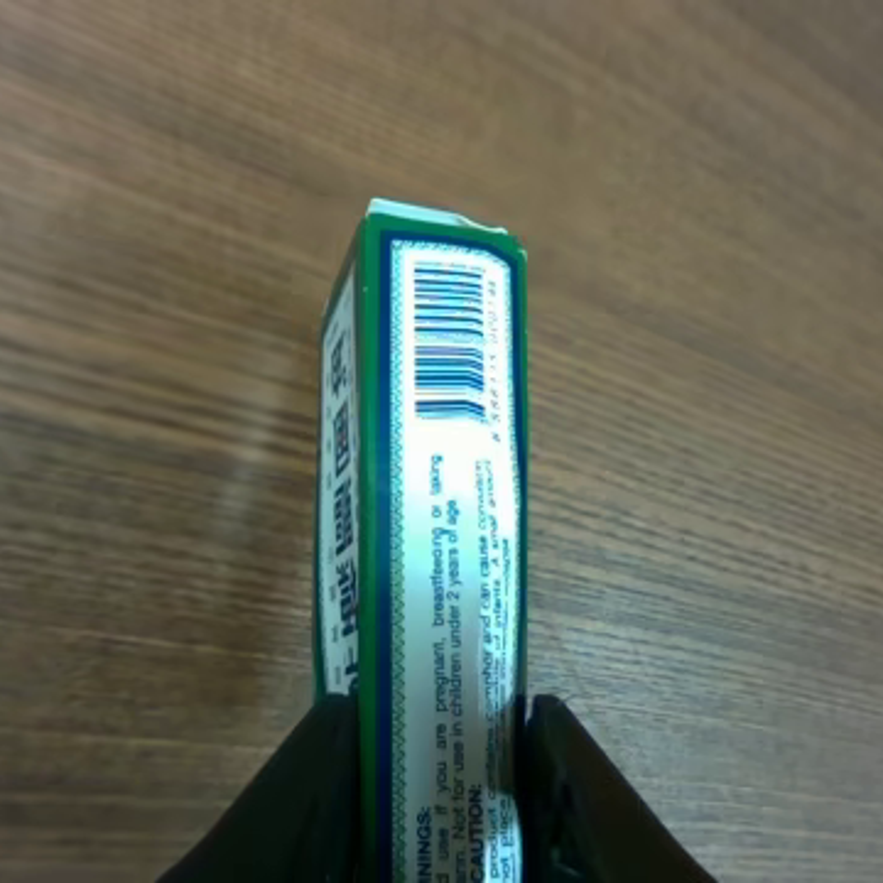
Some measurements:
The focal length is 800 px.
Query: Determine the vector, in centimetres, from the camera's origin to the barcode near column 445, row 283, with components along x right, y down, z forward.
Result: (0.0, -1.7, 8.9)
